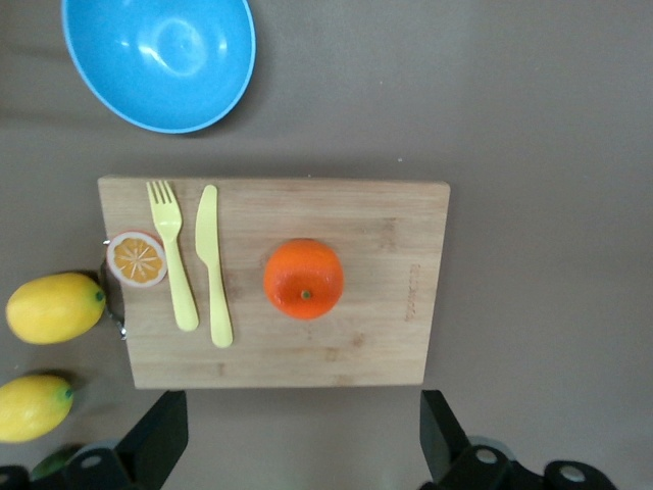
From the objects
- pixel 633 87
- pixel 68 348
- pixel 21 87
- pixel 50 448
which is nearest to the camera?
pixel 21 87

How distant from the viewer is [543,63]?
36.3 centimetres

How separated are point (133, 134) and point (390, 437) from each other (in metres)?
0.462

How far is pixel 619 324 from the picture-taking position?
18.63 inches

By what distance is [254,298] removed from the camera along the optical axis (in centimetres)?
41.3

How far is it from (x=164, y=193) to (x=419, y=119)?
0.812ft

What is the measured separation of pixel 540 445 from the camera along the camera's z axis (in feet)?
1.760

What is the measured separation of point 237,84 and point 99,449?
0.278 metres

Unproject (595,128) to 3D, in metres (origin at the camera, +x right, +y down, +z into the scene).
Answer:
(0.263, -0.120, 0.387)

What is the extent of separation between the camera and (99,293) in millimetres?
384

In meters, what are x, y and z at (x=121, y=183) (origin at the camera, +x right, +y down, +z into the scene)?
(-0.191, -0.061, 0.362)

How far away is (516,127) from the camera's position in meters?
0.382

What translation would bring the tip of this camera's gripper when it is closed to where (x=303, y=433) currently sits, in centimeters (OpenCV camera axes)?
(-2.3, 17.1, 33.6)

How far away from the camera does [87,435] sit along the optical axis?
48.1cm

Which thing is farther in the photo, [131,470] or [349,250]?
[349,250]

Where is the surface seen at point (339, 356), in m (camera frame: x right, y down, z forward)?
(0.011, 0.121, 0.447)

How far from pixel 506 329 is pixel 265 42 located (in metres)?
0.400

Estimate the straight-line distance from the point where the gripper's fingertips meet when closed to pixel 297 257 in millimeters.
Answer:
199

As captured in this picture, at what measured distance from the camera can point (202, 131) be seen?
0.365 meters

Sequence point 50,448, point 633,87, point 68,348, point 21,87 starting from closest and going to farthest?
point 21,87 → point 633,87 → point 68,348 → point 50,448

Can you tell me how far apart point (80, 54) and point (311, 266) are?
0.239m

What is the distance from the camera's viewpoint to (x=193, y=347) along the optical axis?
430mm

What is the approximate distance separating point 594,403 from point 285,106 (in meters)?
0.536

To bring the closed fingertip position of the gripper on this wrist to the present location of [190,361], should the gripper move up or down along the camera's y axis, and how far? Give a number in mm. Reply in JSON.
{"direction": "down", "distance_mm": 62}

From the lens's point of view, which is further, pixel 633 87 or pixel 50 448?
pixel 50 448

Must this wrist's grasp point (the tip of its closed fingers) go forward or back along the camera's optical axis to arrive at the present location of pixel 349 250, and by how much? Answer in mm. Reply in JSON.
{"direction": "forward", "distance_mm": 236}
